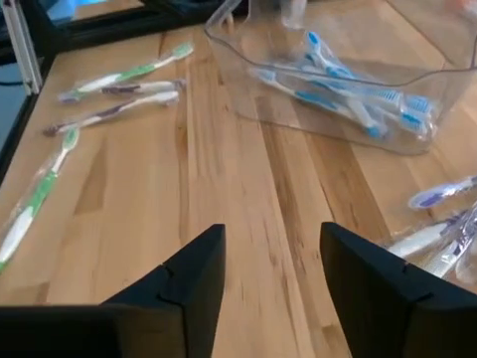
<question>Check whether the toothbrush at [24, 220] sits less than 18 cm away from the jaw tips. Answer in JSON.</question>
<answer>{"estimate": false}</answer>
